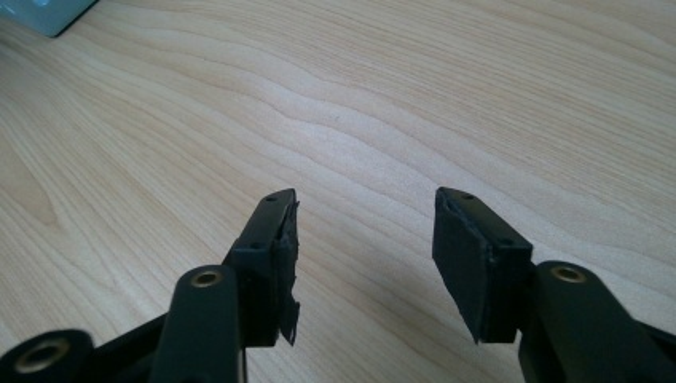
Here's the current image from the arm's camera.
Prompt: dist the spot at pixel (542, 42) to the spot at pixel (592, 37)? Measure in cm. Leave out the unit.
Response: 2.2

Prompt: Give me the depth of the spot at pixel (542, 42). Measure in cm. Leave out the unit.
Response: 16.8

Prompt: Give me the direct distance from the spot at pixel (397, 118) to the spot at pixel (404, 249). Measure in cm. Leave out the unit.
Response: 6.2

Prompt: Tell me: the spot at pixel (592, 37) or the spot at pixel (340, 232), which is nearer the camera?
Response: spot at pixel (340, 232)

